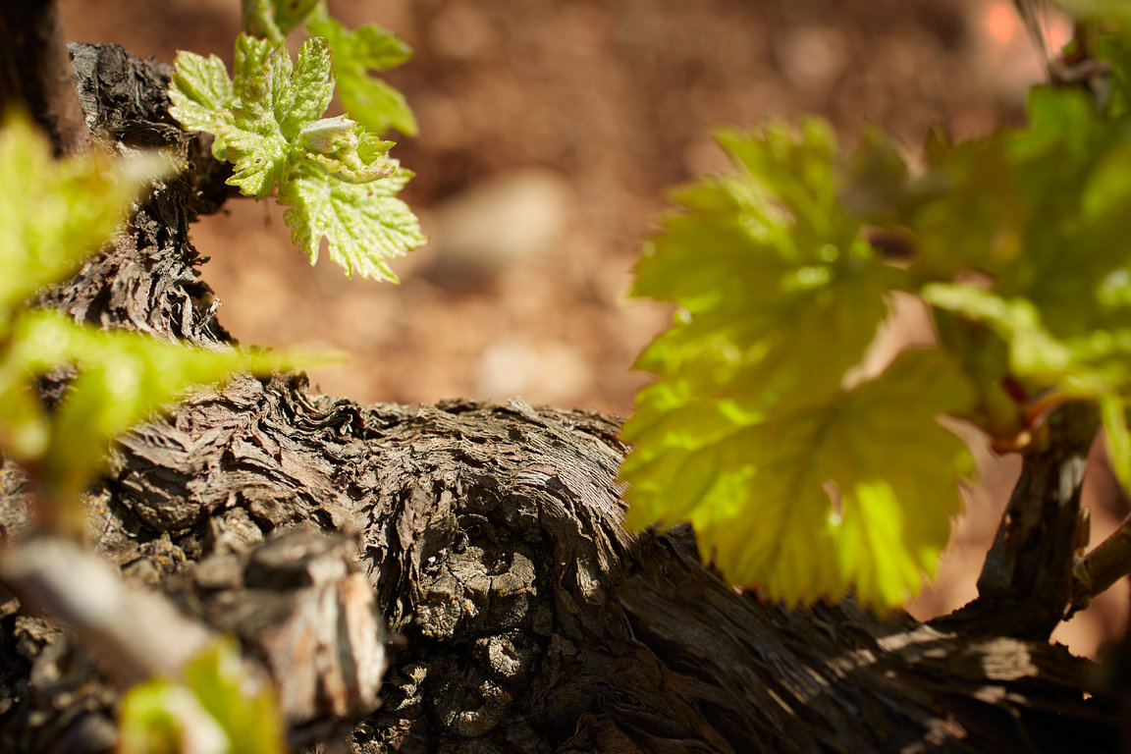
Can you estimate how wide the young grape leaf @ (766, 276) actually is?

Approximately 41 mm.

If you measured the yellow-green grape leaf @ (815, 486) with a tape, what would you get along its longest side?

Approximately 51 mm.

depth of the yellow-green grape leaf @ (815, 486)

Approximately 135 mm.

